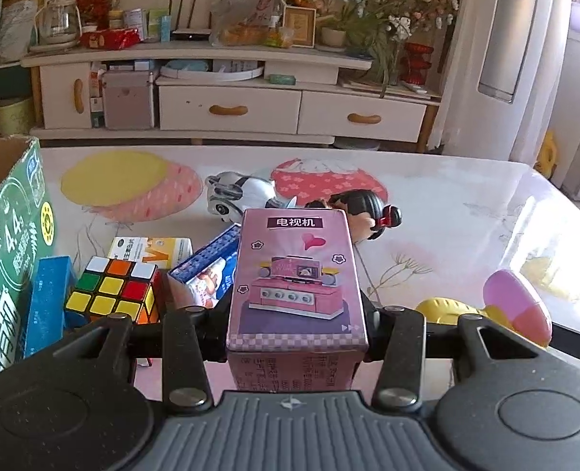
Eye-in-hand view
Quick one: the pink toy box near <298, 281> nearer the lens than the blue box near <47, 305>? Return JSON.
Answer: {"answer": true}
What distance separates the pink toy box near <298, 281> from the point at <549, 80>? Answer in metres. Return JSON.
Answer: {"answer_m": 1.512}
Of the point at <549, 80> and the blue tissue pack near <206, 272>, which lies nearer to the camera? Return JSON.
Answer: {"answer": "blue tissue pack near <206, 272>"}
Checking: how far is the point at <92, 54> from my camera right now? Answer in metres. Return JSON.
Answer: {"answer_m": 1.015}
